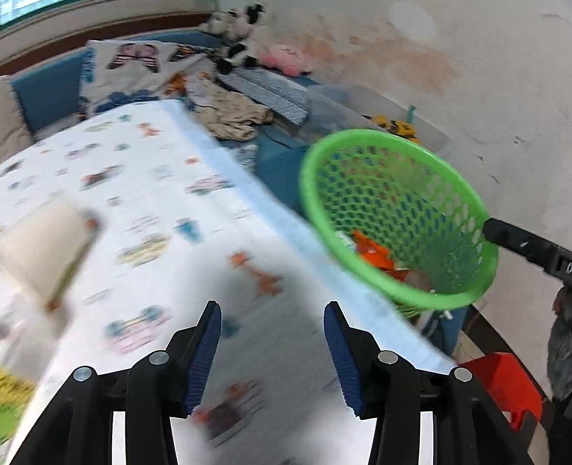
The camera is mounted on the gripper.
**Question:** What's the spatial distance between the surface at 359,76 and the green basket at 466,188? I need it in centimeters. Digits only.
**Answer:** 78.1

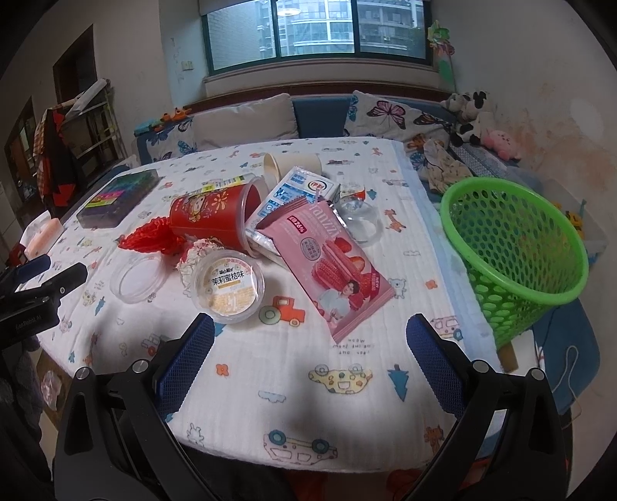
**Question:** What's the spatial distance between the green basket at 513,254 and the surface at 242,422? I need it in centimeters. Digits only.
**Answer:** 52.7

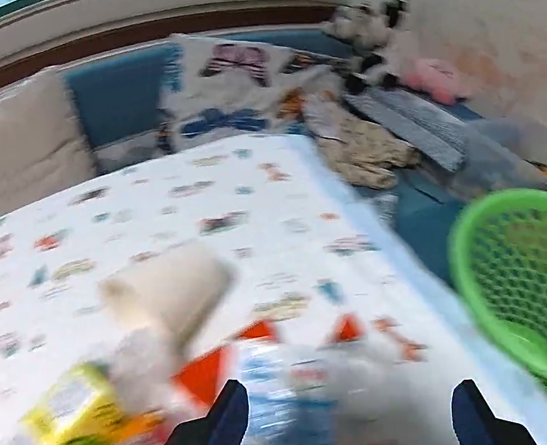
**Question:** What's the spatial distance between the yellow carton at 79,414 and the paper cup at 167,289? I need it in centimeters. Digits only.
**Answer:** 10.8

